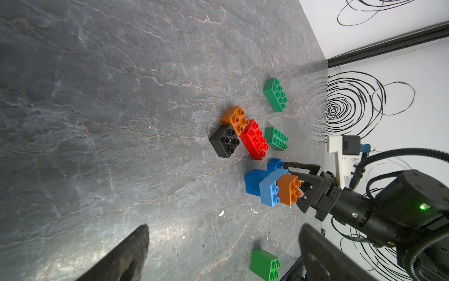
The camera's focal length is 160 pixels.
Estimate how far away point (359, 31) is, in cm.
59.4
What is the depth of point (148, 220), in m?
0.158
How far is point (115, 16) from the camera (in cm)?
13.6
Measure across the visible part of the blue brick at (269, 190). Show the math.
True span ≈ 6.2 cm
Edges: (265, 204), (277, 168)
Span in pixels = sqrt((277 - 265)^2 + (204 - 168)^2) = 38 px
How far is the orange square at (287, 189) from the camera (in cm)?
21.6
